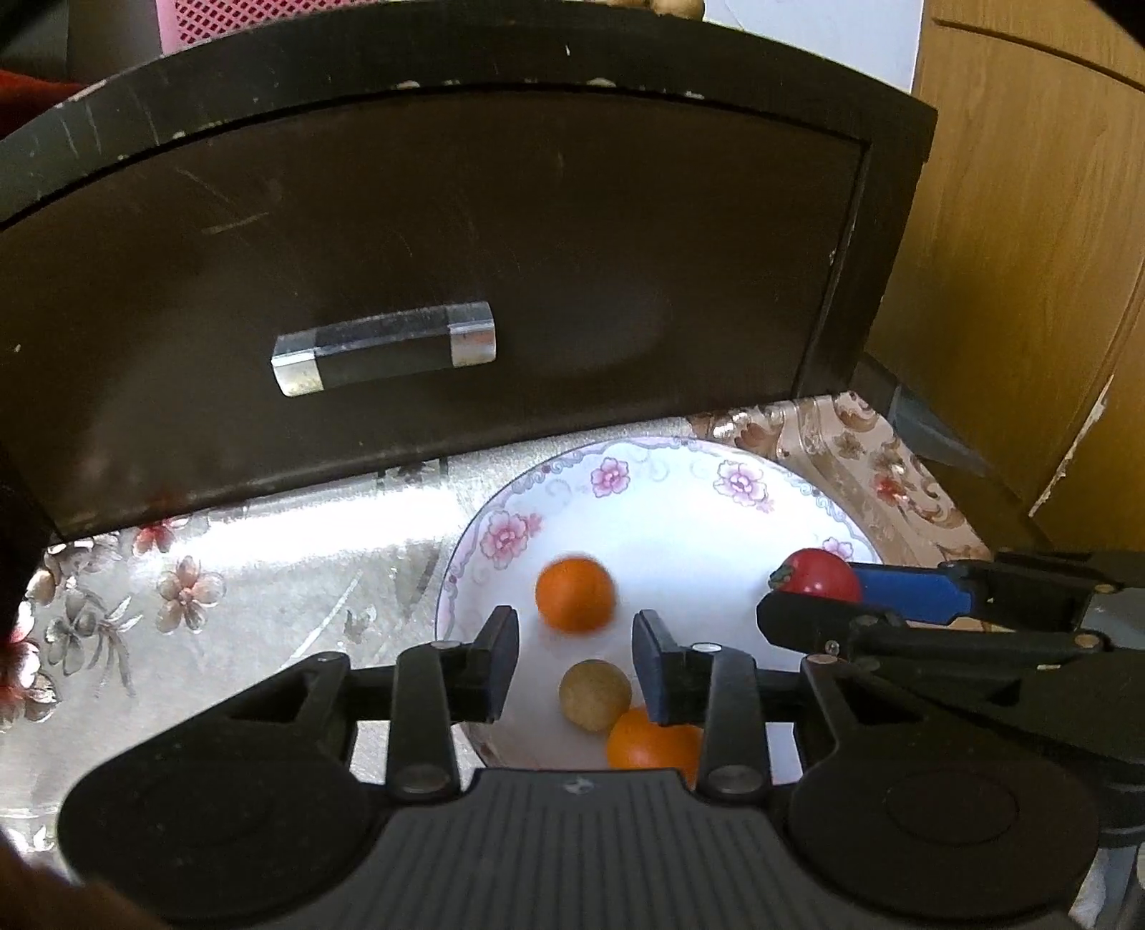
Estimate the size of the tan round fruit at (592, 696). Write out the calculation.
Real size ≈ 2.5 cm
Edges: (569, 722), (618, 668)
Size in the image = √((618 − 569)² + (722 − 668)²) = 73 px
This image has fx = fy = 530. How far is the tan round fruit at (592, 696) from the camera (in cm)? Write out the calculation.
Depth = focal length × real size / size in the image = 530 × 2.5 / 73 = 18.2 cm
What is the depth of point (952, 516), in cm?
26.9
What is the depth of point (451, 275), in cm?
19.6
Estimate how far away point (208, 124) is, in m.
0.115
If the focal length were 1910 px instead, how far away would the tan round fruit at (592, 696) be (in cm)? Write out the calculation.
Depth = focal length × real size / size in the image = 1910 × 2.5 / 73 = 65.4 cm
